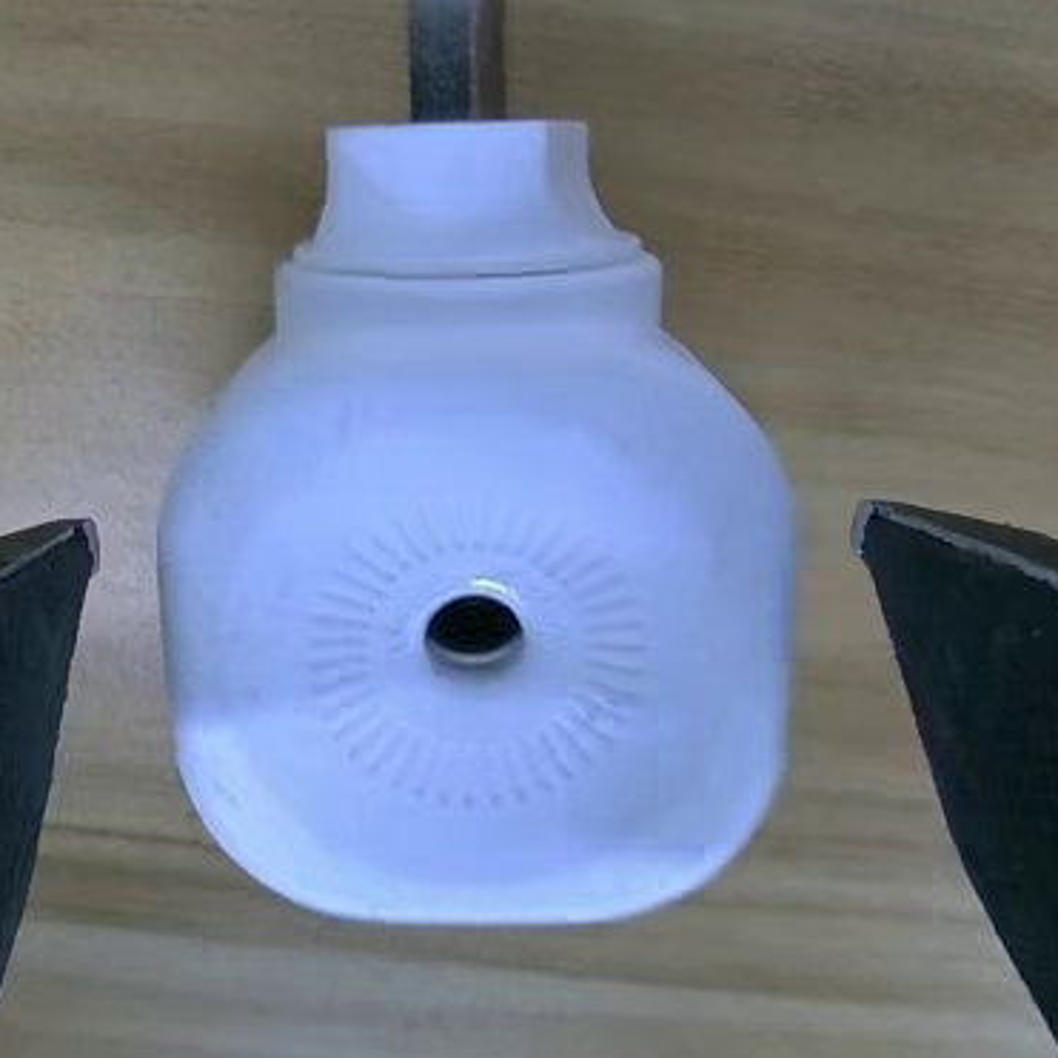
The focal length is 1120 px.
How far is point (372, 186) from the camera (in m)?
0.09
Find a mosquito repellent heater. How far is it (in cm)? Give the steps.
Location: (477, 620)
Endpoints: (206, 430), (759, 430)
Span in pixels = 759 - 206 = 553 px
Physical span: about 4.6 cm
Distance = focal length * physical span / span in pixels = 1120 * 4.6 / 553 = 9.3 cm
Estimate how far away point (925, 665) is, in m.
0.09
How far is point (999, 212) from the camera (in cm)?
13.6
